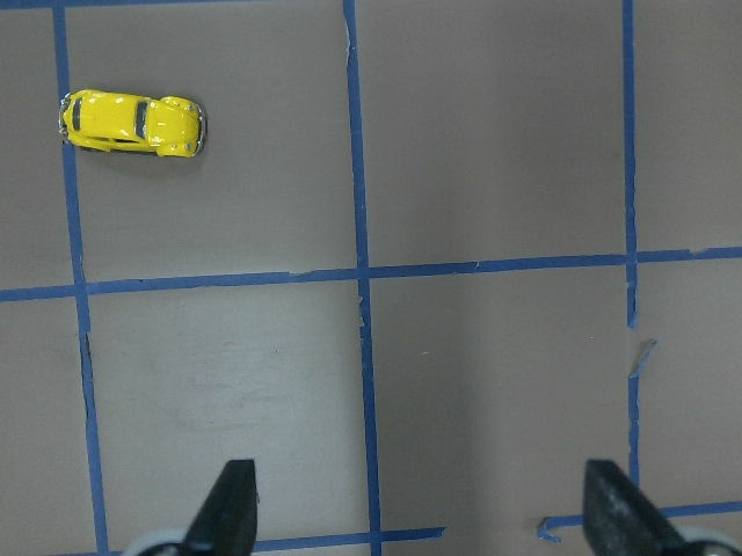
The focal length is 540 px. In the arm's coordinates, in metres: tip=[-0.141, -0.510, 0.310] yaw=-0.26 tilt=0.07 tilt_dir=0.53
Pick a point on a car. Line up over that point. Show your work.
Car: at (99, 121)
Going straight down, the gripper lands at: (370, 325)
Offset right in the picture ≈ -0.216 m
Offset up in the picture ≈ 0.171 m
Picture right, in the arm's axes = (cos(yaw), sin(yaw)) = (cos(-0.26), sin(-0.26)) = (0.966, -0.257)
Picture up, in the arm's axes = (-sin(yaw), cos(yaw)) = (0.257, 0.966)
Move = offset right × picture right + offset up × picture up = -0.216 × (0.966, -0.257) + 0.171 × (0.257, 0.966) = (-0.165, 0.221) m
Target = tip + move = (-0.141, -0.510) + (-0.165, 0.221) = (-0.306, -0.289) m
Distance to move = √((-0.165)² + 0.221²) = 0.276 m
Lined up before moving (within 0.02 m)? 0.276 ≥ 0.02, so no
